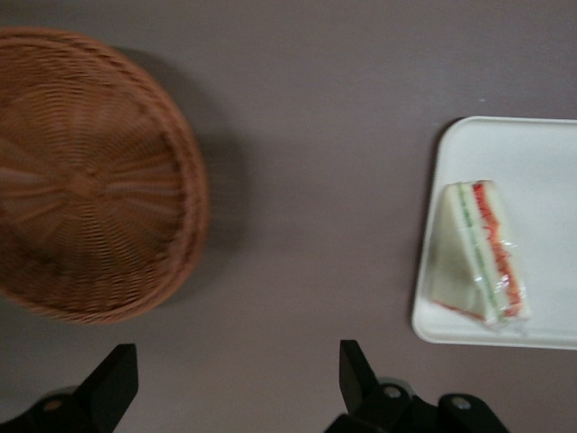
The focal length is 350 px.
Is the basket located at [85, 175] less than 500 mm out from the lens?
Yes.
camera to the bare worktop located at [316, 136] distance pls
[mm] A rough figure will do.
375 mm.
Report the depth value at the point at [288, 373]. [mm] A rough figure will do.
459 mm.
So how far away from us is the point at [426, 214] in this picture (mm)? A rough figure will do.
394 mm.
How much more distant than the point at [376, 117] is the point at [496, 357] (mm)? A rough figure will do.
73 mm.
